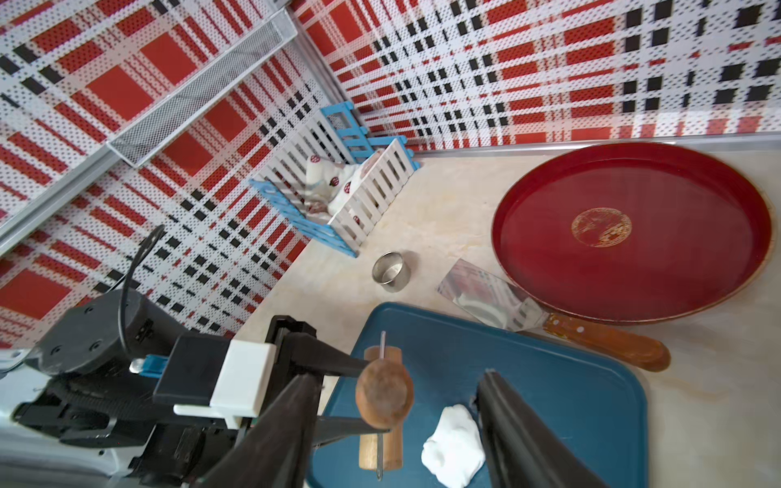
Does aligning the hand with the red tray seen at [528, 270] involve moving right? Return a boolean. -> true
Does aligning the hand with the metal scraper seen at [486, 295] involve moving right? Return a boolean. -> true
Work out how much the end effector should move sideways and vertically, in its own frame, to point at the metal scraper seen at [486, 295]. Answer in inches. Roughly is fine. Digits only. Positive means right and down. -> 6, 7
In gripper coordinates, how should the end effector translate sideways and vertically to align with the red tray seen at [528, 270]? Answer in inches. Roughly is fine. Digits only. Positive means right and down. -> 8, 5
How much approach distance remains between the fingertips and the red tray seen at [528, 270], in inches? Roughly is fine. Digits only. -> 12
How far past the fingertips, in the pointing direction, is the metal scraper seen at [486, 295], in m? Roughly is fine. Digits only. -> 0.29
